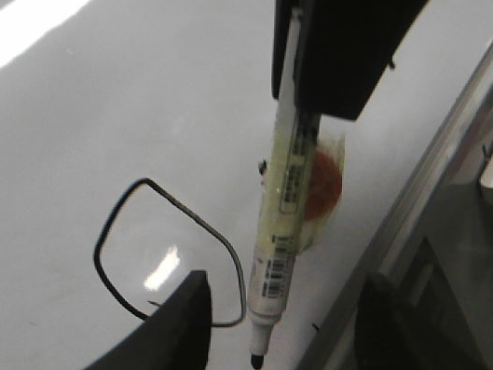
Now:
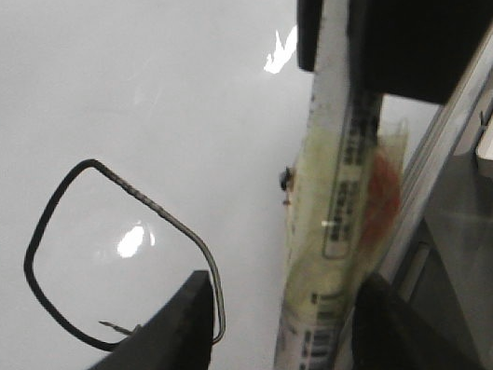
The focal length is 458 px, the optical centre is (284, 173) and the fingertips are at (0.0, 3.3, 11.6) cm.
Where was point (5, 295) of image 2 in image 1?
[79, 278]
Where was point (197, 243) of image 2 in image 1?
[224, 244]
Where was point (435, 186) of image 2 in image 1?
[428, 205]
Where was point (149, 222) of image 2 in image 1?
[188, 227]
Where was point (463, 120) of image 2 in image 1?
[453, 150]
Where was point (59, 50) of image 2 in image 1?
[121, 94]
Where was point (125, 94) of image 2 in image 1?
[169, 127]
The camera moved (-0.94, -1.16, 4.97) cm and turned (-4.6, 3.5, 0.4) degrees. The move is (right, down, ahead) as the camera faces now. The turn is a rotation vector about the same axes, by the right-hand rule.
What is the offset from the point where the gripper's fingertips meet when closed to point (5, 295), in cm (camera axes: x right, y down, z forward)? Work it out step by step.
Match in image 1: (79, 278)
Lens distortion: small
Corrected for the turn = (79, 278) rotated by (4.6, -3.5, -0.4) degrees = (49, 244)
Disparity in y = 244 - 295 = -51 px
Pixels from centre = 244 - 173 = 71 px
Depth = (focal length * move down - pixels from centre * move ahead) / disparity = (458 * (-1.16) - 71 * 4.97) / (-51) = (-531.28 - 352.87) / (-51) = -884.15 / (-51) = 17.3 cm
Right of the camera = (x - centre x) * depth / focal length = (5 - 284) * 17.3 / 458 = -10.5 cm
Down from the camera = (y - centre y) * depth / focal length = (295 - 173) * 17.3 / 458 = 4.6 cm
From the fingertips = (right, down, depth) - fingertips = (-10.5, 4.6, 17.3) - (0.0, 3.3, 11.6) = (-10.5, 1.3, 5.7) cm
Is that point where the fingertips would close? no
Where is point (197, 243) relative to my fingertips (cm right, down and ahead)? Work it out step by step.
Match in image 1: (224, 244)
Lens distortion: small
Corrected for the turn = (224, 244) rotated by (4.6, -3.5, -0.4) degrees = (196, 208)
Disparity in y = 208 - 243 = -35 px
Pixels from centre = 208 - 173 = 35 px
Depth = (focal length * move down - pixels from centre * move ahead) / disparity = (458 * (-1.16) - 35 * 4.97) / (-35) = (-531.28 - 173.95) / (-35) = -705.23 / (-35) = 20.1 cm
Right of the camera = (x - centre x) * depth / focal length = (197 - 284) * 20.1 / 458 = -3.8 cm
Down from the camera = (y - centre y) * depth / focal length = (243 - 173) * 20.1 / 458 = 3.1 cm
From the fingertips = (right, down, depth) - fingertips = (-3.8, 3.1, 20.1) - (0.0, 3.3, 11.6) = (-3.8, -0.2, 8.5) cm
Is that point where the fingertips would close? no
